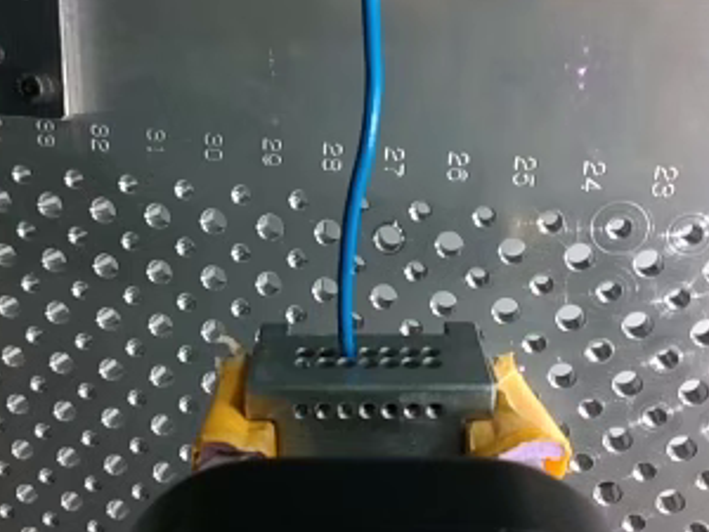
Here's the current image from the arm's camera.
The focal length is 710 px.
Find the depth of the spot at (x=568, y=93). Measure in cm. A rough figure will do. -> About 21 cm
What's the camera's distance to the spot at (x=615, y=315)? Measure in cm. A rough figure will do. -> About 22 cm
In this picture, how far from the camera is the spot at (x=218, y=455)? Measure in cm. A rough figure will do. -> About 11 cm
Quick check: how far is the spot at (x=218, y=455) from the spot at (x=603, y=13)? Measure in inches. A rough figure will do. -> About 6 in
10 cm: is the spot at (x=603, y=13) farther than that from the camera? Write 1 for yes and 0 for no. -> 1
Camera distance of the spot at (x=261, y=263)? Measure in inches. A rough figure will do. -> About 10 in
